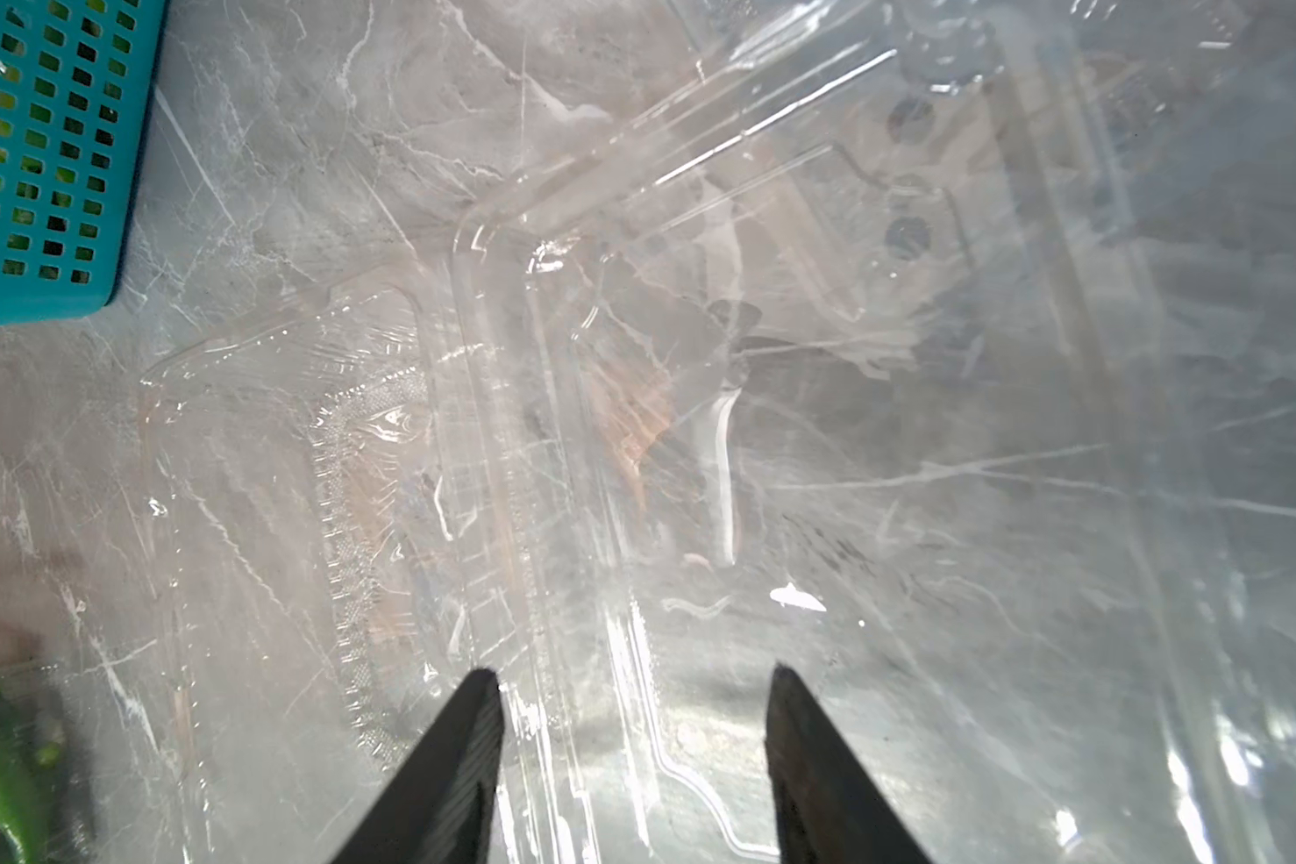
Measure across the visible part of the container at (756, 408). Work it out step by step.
Actual span ~ 38.2 cm
Opposite edges: (188, 714), (1166, 397)
Span in pixels = sqrt((1166 - 188)**2 + (714 - 397)**2) = 1028 px
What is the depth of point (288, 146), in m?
0.266
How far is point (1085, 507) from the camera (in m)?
0.151
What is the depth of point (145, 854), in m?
0.277
